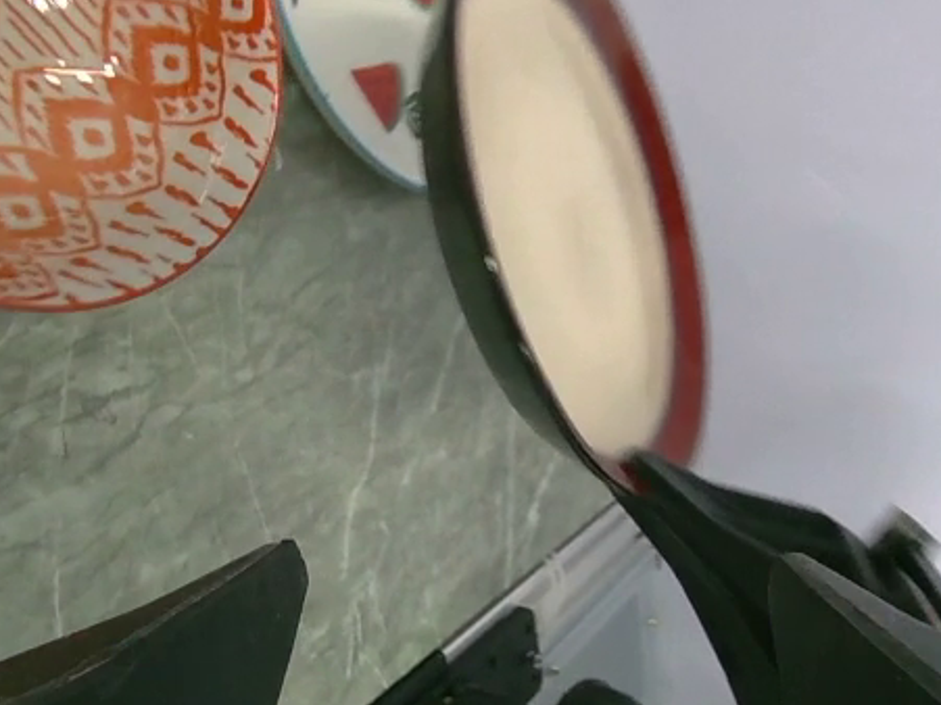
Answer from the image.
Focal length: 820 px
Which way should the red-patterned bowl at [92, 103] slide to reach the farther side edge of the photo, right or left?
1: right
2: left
1

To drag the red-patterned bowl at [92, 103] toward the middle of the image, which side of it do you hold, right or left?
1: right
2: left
1

